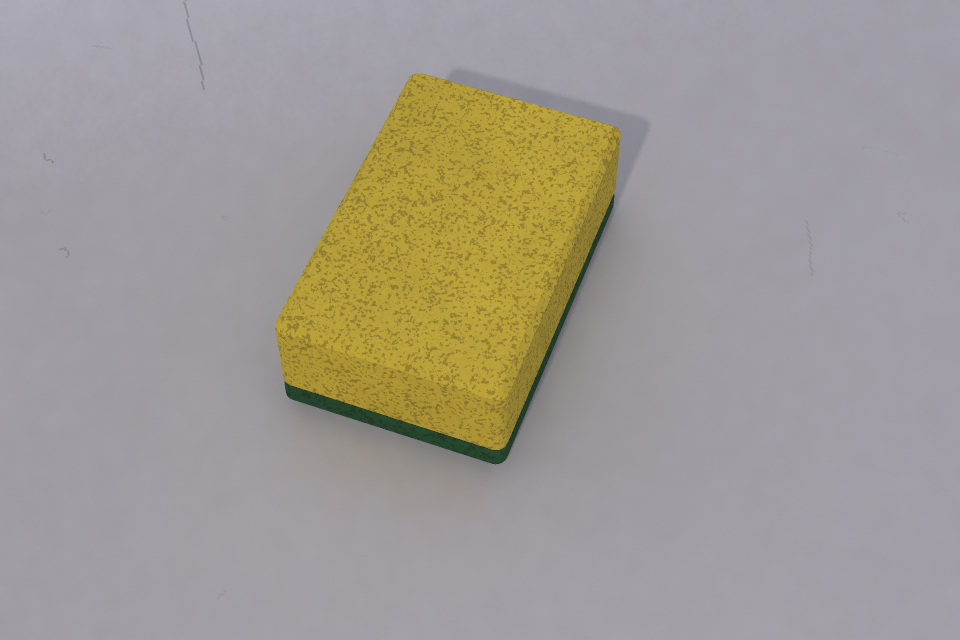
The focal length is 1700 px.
For the log: distance between the sponge at 450,267 and pixel 630,267? Use cm. Tell me briefly.
roughly 6.5 cm
For this image, determine the depth of the sponge at 450,267. Use cm. Tell me briefly.
The sponge at 450,267 sits about 43.7 cm away.
how far apart pixel 499,186 and pixel 520,394
Use cm. Tell me briefly.
roughly 5.8 cm
